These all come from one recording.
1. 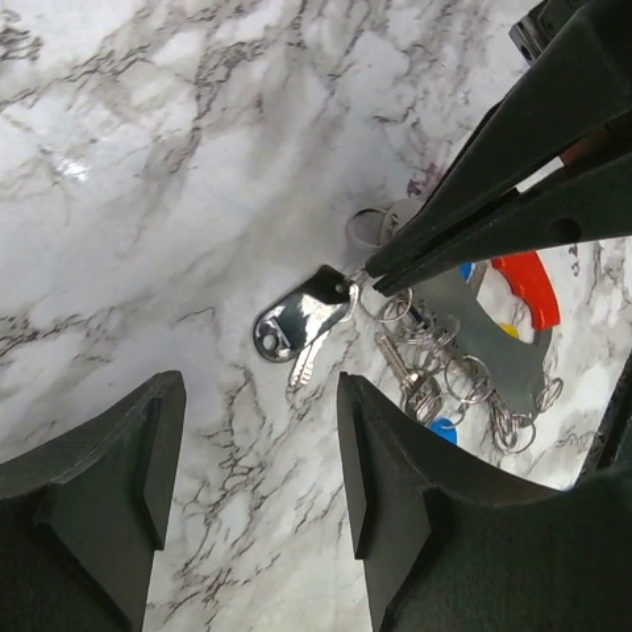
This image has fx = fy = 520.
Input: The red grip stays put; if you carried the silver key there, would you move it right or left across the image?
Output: Right.
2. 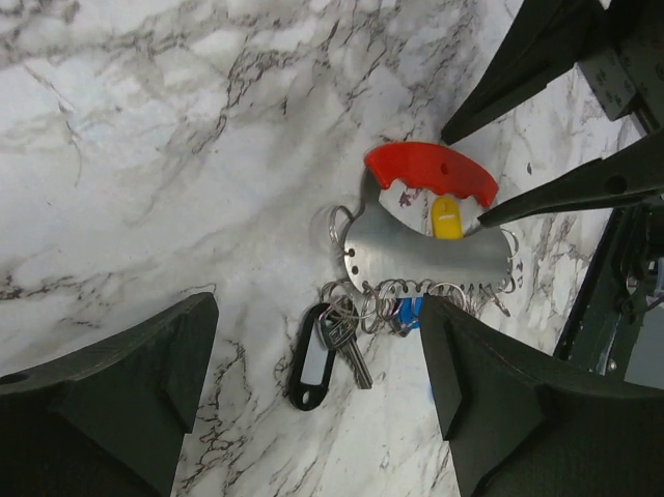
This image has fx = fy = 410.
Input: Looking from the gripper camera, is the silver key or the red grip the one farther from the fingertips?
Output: The red grip.
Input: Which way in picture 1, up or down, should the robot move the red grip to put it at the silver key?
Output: Down.
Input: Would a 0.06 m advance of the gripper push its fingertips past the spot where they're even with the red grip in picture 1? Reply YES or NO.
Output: NO.
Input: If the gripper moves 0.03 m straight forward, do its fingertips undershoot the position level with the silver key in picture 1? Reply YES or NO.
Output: YES.
